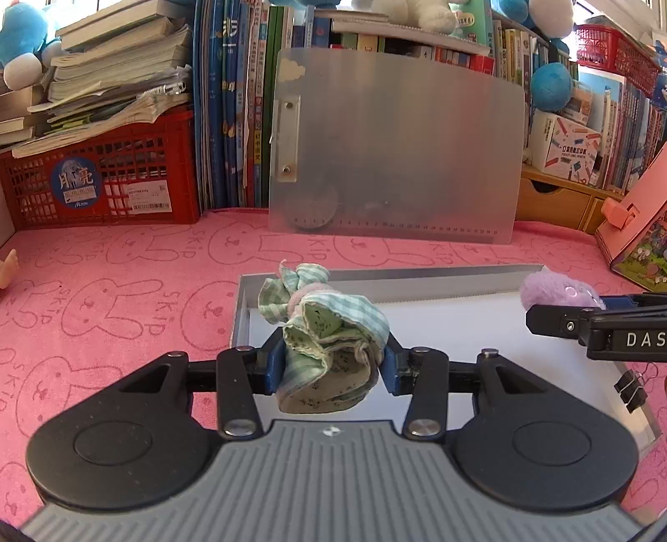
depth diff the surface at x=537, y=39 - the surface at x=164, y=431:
257mm
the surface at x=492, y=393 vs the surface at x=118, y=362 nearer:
The surface at x=492, y=393
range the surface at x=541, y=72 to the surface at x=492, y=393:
467mm
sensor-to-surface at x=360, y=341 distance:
116mm
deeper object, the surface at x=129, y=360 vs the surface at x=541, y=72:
The surface at x=541, y=72
